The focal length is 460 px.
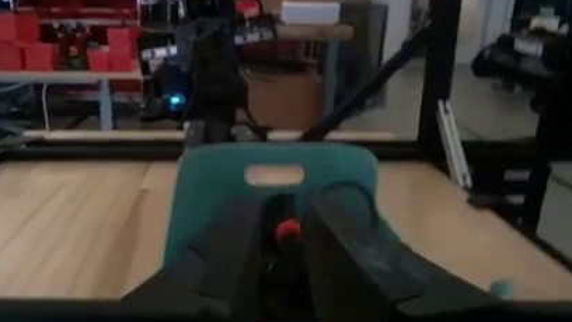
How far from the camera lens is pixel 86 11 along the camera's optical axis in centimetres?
408.7

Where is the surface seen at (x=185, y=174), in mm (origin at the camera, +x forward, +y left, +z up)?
(413, 93, -12)

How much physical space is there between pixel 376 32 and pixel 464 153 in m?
2.56

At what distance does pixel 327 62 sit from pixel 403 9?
8.744 feet

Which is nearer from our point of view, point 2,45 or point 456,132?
point 456,132

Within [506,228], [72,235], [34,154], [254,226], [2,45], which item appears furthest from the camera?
[2,45]

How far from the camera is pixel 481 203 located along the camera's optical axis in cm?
65.1

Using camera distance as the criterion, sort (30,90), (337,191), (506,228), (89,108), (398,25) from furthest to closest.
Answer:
1. (398,25)
2. (89,108)
3. (30,90)
4. (506,228)
5. (337,191)

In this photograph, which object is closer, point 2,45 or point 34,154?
point 34,154

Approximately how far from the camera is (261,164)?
1.512ft

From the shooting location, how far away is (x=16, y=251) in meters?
0.47

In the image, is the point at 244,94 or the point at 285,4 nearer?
the point at 244,94

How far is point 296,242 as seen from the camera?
36.3 centimetres

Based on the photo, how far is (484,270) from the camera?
49.5cm

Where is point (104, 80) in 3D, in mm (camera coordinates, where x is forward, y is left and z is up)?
(2198, 915, 406)

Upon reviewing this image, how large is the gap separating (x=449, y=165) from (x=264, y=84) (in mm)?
1797

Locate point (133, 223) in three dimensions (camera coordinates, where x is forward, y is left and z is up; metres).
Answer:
(0.549, 0.188, -0.077)

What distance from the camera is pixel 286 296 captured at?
1.023 feet

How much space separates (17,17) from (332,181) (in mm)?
2237

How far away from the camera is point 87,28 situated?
2.34 meters

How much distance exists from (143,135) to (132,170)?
16.4 centimetres

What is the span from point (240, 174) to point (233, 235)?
37.5cm

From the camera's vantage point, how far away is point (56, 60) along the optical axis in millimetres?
2171
